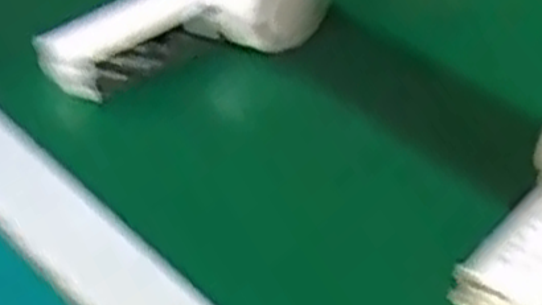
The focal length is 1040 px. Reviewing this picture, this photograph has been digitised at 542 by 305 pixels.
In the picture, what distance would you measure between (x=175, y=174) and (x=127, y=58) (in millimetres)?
81

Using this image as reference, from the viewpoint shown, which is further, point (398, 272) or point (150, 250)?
point (398, 272)

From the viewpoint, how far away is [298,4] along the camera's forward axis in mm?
605

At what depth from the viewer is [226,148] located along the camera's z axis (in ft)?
2.03

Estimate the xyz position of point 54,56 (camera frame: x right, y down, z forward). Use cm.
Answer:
(-11.6, -5.2, 55.4)

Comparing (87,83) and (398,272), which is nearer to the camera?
(87,83)

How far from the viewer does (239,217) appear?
64.8 cm

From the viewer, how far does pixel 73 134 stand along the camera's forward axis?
55.7cm

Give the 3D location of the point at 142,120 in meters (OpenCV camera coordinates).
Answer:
(-0.071, -0.018, 0.574)

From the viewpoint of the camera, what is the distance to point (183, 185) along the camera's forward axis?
612 millimetres

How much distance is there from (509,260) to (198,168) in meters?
0.22

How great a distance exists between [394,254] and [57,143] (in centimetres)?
27.0

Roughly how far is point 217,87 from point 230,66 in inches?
0.62

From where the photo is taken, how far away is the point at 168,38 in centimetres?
56.8

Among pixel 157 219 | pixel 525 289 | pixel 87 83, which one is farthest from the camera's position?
pixel 157 219

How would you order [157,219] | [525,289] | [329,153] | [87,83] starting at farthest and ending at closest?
[329,153]
[157,219]
[87,83]
[525,289]

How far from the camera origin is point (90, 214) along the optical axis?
0.58 meters

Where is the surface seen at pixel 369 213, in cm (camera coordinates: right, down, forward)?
(6.6, 4.1, 70.3)

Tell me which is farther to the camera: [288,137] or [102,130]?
[288,137]

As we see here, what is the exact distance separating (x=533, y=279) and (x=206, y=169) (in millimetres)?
232

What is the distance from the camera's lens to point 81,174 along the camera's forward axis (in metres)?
0.57

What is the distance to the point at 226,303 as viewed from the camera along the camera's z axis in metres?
0.67

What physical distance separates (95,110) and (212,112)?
75 millimetres
